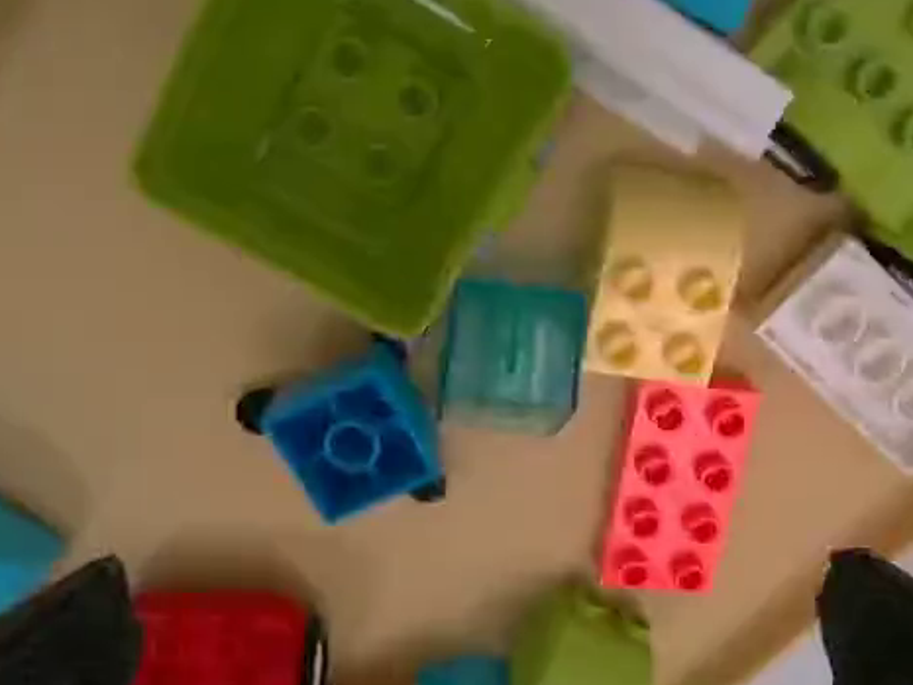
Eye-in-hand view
wondering how long the small yellow block at 668,271 is
Answer in a sentence.
Answer: I'd guess 5.1 centimetres.
depth of the small yellow block at 668,271
Answer in a sentence.
Answer: The depth is 18.0 centimetres.
Grasp planning: width of the small yellow block at 668,271? Answer in a sentence.
Answer: It's about 3.2 centimetres across.
